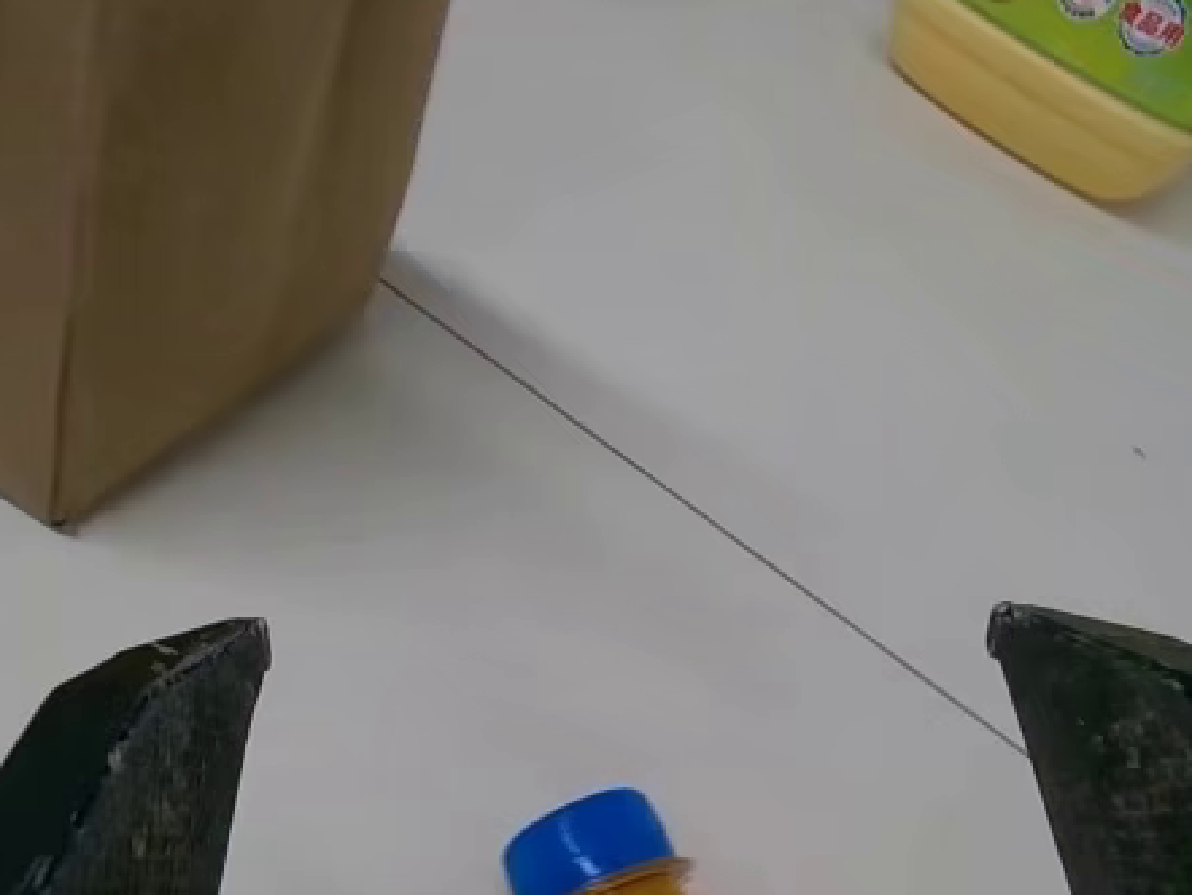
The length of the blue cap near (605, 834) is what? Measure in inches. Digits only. 1.0
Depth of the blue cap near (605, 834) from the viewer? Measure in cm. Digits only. 17.2
